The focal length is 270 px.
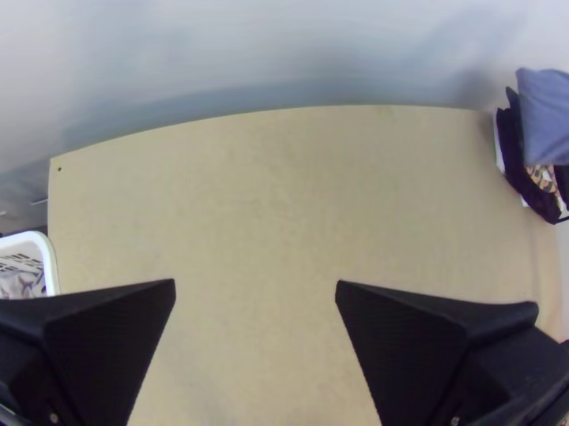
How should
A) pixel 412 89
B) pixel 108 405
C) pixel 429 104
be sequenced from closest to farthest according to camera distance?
1. pixel 108 405
2. pixel 412 89
3. pixel 429 104

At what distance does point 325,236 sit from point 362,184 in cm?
10.4

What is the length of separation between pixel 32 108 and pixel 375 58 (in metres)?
0.717

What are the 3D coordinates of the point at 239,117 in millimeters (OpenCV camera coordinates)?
(-67, -148, 401)

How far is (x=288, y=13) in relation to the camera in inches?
13.89

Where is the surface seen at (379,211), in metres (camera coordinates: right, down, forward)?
(0.147, -0.002, 0.402)

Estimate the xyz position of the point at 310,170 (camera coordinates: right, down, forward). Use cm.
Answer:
(3.8, -6.2, 39.8)

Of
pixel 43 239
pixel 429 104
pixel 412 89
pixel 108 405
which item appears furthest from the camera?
pixel 429 104

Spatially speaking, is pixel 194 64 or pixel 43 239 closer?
pixel 43 239

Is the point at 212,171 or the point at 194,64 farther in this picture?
the point at 194,64

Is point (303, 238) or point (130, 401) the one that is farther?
point (303, 238)

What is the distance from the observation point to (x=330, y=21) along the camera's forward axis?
383 mm

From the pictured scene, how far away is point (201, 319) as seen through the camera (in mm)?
318

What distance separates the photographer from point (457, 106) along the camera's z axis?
73.9cm

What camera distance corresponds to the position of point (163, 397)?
0.913ft

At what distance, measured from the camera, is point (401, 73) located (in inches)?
21.79

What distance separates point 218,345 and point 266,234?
16.1cm

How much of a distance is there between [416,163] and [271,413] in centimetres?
46.2

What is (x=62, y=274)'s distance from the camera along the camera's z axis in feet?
0.955

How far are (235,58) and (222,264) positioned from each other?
0.355 meters

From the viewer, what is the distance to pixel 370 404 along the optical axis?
0.324 metres

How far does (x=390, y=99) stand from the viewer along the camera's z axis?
0.654 m

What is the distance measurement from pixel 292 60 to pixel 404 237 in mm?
376
